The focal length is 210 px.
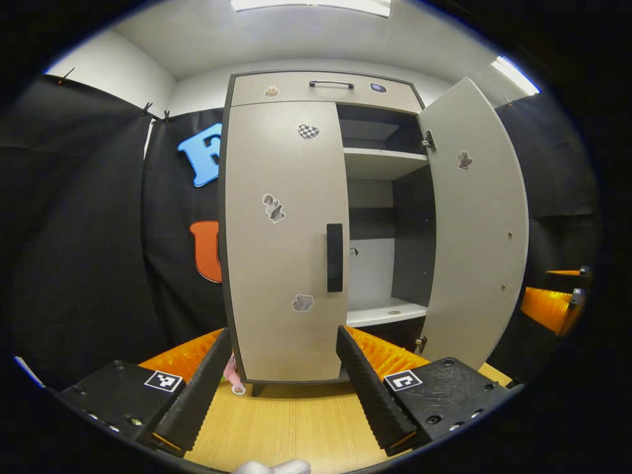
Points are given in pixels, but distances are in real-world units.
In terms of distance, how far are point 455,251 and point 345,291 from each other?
0.854 ft

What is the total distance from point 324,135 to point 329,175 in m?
0.105

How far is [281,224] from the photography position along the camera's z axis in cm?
40.0

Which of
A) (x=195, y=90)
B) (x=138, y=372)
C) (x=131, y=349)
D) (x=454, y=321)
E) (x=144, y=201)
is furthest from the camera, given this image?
(x=195, y=90)

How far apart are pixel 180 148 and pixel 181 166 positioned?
11.0 cm

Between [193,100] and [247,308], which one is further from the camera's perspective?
[193,100]

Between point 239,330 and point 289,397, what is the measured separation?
337 millimetres

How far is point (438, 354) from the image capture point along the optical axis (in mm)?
375

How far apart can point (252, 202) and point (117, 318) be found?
2.639 feet

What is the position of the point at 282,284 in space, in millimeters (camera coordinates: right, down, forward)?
(-66, 107, 407)

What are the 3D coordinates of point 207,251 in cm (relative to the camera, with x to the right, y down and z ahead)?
(-46.8, 7.3, 82.1)

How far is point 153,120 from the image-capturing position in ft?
2.262

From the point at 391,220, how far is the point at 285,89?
55.9 centimetres

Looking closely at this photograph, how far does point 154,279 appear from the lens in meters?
0.778

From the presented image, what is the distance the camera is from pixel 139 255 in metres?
0.678

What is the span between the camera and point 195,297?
2.709ft

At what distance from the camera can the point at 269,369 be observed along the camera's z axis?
41.6 cm

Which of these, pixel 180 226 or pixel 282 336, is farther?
pixel 180 226

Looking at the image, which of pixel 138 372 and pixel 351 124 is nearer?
pixel 138 372

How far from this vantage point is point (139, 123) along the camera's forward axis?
578 millimetres

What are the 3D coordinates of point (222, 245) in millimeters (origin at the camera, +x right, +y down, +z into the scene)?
(-184, 19, 388)

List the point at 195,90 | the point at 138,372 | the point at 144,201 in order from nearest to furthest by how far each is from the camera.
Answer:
the point at 138,372 < the point at 144,201 < the point at 195,90

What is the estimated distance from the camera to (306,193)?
403 millimetres
